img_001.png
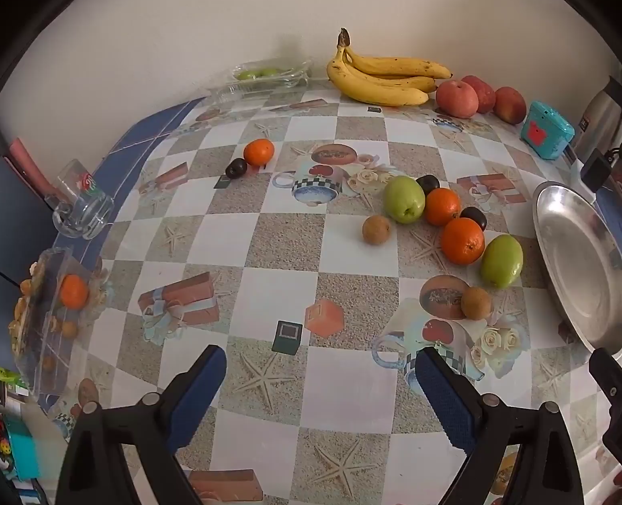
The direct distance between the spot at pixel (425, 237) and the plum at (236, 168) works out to 21.4 centimeters.
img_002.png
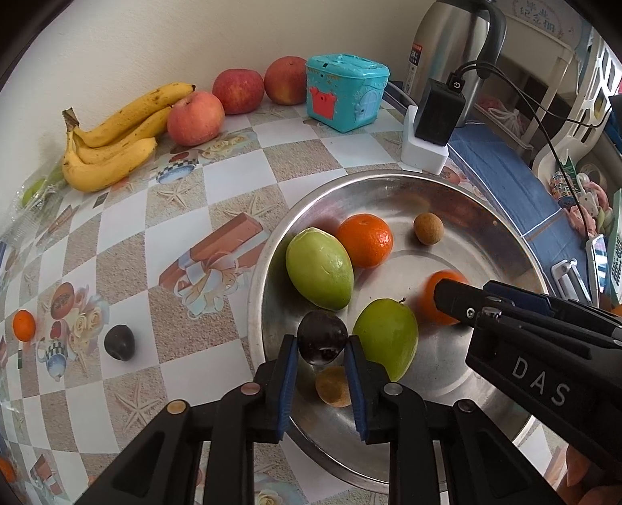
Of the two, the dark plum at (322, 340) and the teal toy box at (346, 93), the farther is the teal toy box.
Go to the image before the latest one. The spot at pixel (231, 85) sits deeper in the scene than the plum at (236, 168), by 8.8 centimeters.
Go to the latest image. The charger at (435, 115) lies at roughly 19.8 centimeters from the camera.
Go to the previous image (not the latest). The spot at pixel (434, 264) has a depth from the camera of 19.6 centimeters.
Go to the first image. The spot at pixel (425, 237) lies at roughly 21.0 centimeters from the camera.
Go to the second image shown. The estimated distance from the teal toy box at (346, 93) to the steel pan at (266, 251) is 19.9 centimeters.
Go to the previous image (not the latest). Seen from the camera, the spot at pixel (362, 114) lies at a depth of 32.0 centimeters.
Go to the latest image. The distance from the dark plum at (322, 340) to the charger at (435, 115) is 23.5 centimeters.
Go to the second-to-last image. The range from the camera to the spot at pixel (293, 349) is 17.3 centimeters.
